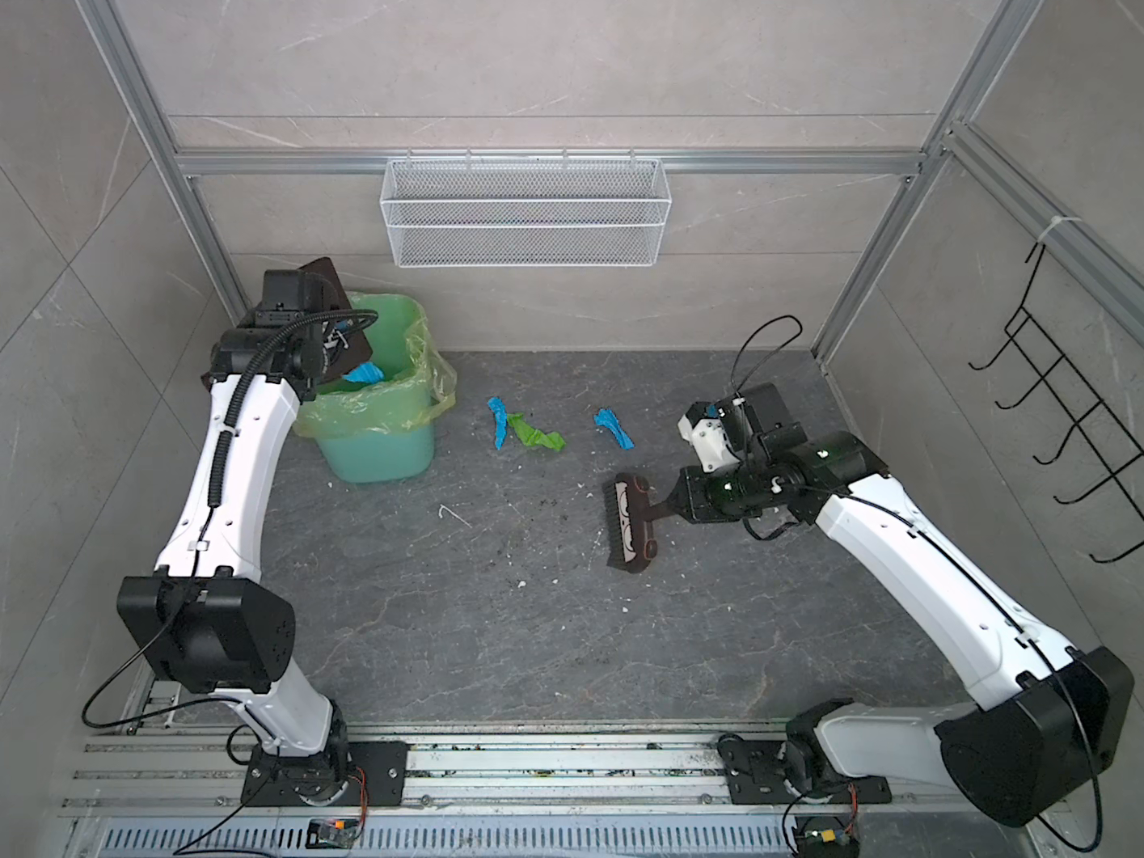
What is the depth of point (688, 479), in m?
0.69
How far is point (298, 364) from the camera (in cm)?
55.2
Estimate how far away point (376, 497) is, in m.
1.02
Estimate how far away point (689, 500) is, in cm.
68.5
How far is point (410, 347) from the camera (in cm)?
87.3
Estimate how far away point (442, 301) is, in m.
1.19
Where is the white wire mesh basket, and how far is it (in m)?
(435, 213), 0.913 m
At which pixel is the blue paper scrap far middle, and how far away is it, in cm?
(606, 417), 110.7 cm
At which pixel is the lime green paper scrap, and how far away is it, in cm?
(549, 439), 106.9 cm
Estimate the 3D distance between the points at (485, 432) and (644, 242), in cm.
44.1
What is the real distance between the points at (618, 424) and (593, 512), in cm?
18.4
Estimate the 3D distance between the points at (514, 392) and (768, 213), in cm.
55.9
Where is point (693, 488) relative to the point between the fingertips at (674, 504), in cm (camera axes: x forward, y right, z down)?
-10.3, -0.6, -3.5
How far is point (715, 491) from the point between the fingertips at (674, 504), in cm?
11.9
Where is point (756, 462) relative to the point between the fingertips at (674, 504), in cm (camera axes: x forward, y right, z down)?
-16.0, 4.5, -7.2
